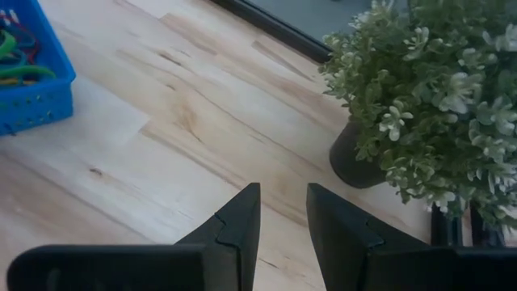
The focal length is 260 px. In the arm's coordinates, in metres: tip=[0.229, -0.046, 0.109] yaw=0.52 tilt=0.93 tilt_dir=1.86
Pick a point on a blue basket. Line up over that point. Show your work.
Blue basket: at (36, 104)
Going straight down, the gripper lands at: (223, 247)
Offset right in the picture ≈ -0.161 m
Offset up in the picture ≈ 0.092 m
Picture right, in the arm's axes = (cos(yaw), sin(yaw)) = (cos(0.52), sin(0.52)) = (0.868, 0.497)
Picture up, in the arm's axes = (-sin(yaw), cos(yaw)) = (-0.497, 0.868)
Move = offset right * picture right + offset up * picture up = -0.161 * (0.868, 0.497) + 0.092 * (-0.497, 0.868) = (-0.185, 0.000) m
Target = tip + move = (0.229, -0.046) + (-0.185, 0.000) = (0.044, -0.046) m
Distance to move = sqrt((-0.185)^2 + 0.000^2) = 0.185 m
Lined up before moving (within 0.02 m)? 0.185 >= 0.02, so no
